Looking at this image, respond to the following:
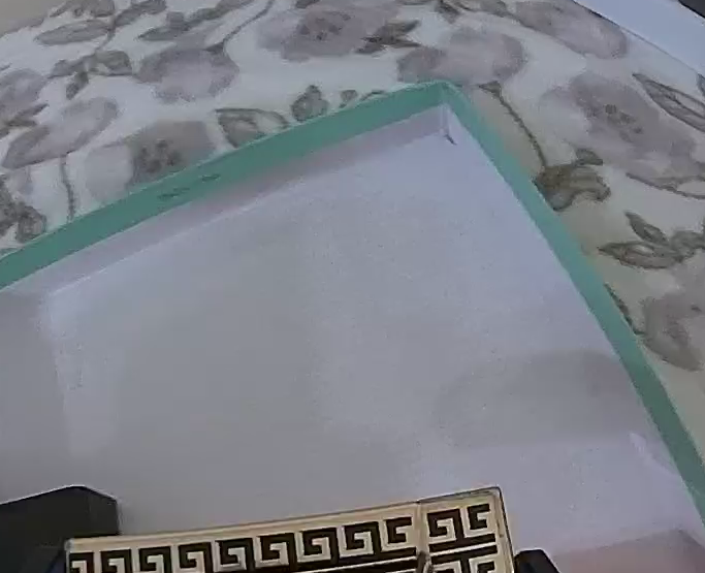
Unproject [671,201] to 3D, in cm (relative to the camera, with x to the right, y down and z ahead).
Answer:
(13.9, -4.1, 25.1)

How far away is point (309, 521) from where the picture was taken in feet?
0.324

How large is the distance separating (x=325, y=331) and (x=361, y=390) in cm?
2.7

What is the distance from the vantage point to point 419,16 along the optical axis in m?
0.329

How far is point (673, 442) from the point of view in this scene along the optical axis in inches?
6.91

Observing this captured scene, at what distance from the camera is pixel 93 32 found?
366 mm

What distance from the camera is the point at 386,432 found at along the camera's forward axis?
0.683 ft

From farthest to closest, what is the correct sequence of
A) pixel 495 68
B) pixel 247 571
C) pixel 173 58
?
pixel 173 58, pixel 495 68, pixel 247 571

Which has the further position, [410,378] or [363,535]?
[410,378]

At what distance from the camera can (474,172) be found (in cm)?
26.0

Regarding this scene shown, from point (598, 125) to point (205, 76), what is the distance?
198 millimetres

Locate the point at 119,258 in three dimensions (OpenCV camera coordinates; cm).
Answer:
(-9.9, -1.4, 25.9)

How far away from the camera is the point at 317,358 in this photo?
22.5 centimetres

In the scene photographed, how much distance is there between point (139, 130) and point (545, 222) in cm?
20.1

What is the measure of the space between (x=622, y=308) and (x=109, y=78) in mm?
291

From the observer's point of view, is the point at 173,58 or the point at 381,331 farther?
the point at 173,58

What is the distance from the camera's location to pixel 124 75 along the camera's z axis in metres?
0.333

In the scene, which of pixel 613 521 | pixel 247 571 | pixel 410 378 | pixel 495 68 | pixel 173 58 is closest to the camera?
pixel 247 571

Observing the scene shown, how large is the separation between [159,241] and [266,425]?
0.321ft

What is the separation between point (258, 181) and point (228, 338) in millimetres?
69

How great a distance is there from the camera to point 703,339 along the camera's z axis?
0.217 meters

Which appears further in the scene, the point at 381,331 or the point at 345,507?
the point at 381,331

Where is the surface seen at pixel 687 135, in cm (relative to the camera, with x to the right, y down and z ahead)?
(16.2, -7.7, 27.1)
